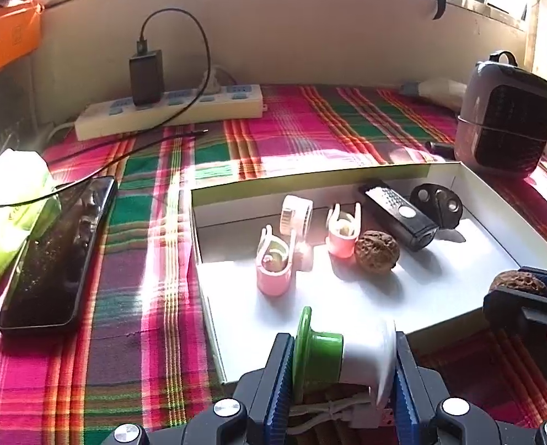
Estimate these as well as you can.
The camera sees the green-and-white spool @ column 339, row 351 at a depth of 3.9 inches.
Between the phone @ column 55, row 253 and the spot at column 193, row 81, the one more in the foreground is the phone @ column 55, row 253.
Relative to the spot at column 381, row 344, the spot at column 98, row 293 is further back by 4.4 inches.
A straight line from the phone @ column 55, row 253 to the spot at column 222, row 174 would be 6.5 inches long.
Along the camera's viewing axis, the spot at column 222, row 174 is 12.4 inches out.
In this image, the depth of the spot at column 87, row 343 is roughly 7.0 inches.
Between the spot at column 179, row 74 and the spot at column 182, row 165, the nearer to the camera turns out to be the spot at column 182, row 165.
